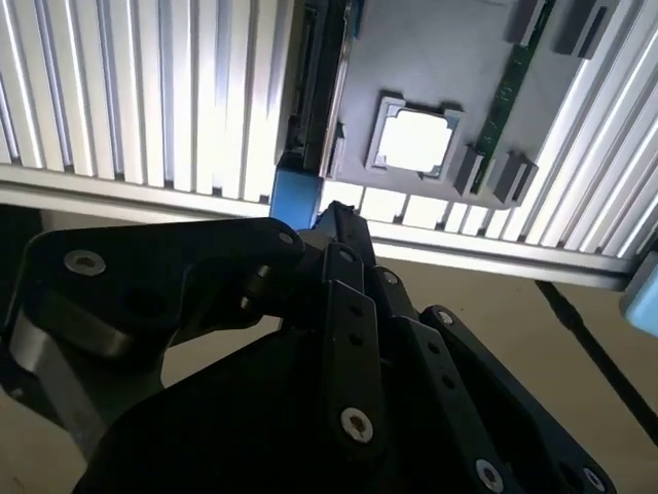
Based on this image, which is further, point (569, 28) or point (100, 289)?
point (569, 28)

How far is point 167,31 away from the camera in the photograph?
282 mm

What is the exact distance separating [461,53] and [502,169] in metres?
0.097

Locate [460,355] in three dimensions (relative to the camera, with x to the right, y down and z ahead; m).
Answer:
(0.035, 0.029, 0.107)

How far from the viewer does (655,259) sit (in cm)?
35.3

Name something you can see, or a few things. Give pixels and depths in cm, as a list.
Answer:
- small square processor chip [417, 138]: 30.1 cm

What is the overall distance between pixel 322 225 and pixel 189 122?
211mm

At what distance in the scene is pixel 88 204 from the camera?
0.352 meters

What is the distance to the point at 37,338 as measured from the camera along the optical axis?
0.067 metres

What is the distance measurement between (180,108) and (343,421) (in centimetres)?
30.1

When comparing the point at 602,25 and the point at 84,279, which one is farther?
the point at 602,25

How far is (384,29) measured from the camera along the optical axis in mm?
274

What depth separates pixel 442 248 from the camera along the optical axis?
38.2 centimetres

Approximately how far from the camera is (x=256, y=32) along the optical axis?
0.282 meters

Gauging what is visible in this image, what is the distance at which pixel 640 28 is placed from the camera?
27.8 cm

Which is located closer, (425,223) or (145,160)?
(145,160)

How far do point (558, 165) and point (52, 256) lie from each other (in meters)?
0.360

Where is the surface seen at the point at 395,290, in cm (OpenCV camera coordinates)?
(2.1, 1.4, 12.3)
